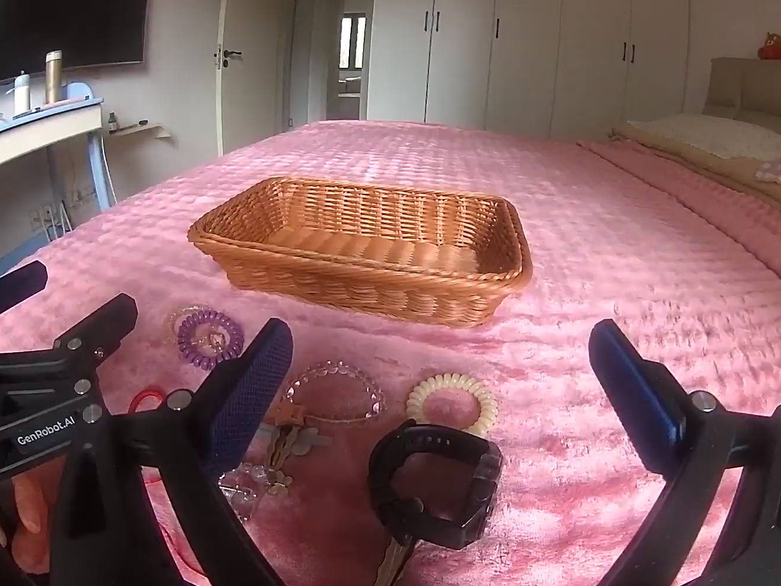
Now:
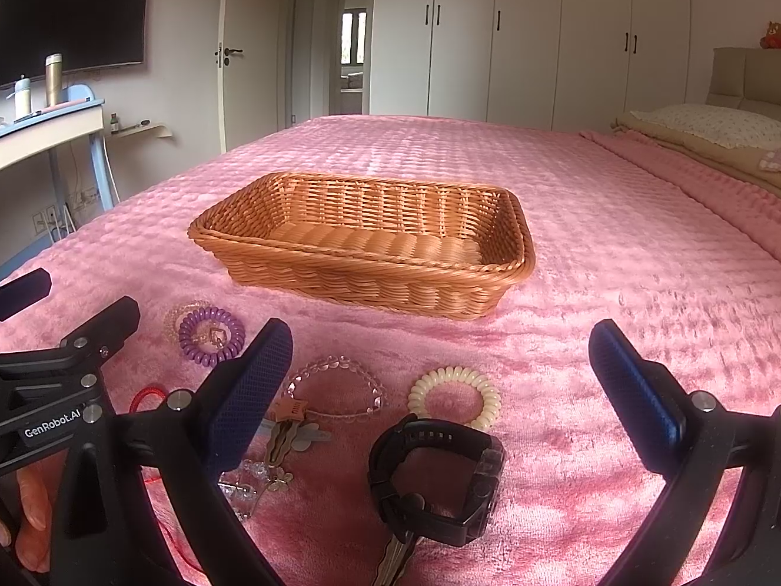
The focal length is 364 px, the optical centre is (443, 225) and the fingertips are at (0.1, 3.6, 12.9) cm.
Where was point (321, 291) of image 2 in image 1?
[319, 297]
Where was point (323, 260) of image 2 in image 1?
[323, 266]
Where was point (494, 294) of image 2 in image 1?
[491, 303]
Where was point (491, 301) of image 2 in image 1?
[488, 309]
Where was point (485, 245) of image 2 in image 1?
[482, 254]
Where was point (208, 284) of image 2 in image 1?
[206, 288]
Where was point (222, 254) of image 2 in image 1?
[221, 258]
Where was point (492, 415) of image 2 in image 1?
[490, 421]
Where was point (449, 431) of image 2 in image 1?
[447, 437]
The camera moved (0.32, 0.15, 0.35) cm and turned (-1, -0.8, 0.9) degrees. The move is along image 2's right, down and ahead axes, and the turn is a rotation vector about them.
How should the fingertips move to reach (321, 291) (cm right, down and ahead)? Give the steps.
Match in image 1: (319, 297)
Lens distortion: small
With the camera's turn undone = (319, 297) rotated by (1, 0.8, -0.9) degrees = (326, 292)
Shift in x = 326 - 321 = 5 px, too small to triangulate
Depth by eye: about 28.5 cm
Right of the camera: about -10.1 cm
Down from the camera: about 5.5 cm
Offset = (right, down, depth) - fingertips = (-10.1, 5.5, 28.5) - (0.1, 3.6, 12.9) = (-10.2, 1.9, 15.6) cm
Between the fingers? no
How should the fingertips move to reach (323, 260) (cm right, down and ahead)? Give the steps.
Match in image 1: (323, 266)
Lens distortion: small
With the camera's turn undone = (323, 266) rotated by (1, 0.8, -0.9) degrees = (329, 261)
Shift in x = 329 - 323 = 6 px, too small to triangulate
Depth by eye: about 24.0 cm
Right of the camera: about -8.2 cm
Down from the camera: about 2.4 cm
Offset = (right, down, depth) - fingertips = (-8.2, 2.4, 24.0) - (0.1, 3.6, 12.9) = (-8.3, -1.2, 11.1) cm
Between the fingers? no
